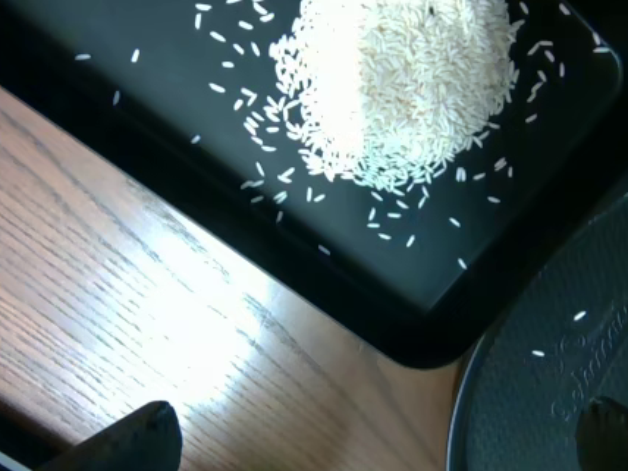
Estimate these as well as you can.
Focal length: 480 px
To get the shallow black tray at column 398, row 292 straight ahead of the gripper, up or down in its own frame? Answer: down
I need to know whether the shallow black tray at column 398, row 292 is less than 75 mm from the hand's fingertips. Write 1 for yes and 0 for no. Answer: 0
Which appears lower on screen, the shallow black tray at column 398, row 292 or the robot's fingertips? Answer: the robot's fingertips
